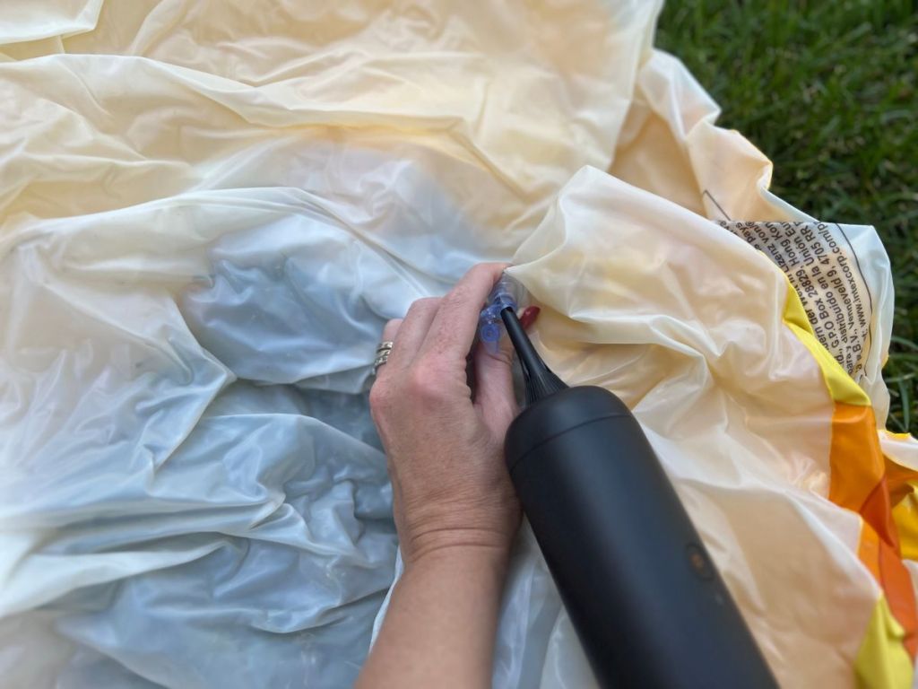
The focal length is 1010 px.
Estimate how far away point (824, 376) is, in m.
0.508
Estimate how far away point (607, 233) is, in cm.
54.7
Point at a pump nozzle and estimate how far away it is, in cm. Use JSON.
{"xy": [530, 360], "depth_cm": 52.4}
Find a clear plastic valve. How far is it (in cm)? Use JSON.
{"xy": [497, 305], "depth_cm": 55.3}
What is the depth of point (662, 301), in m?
0.543
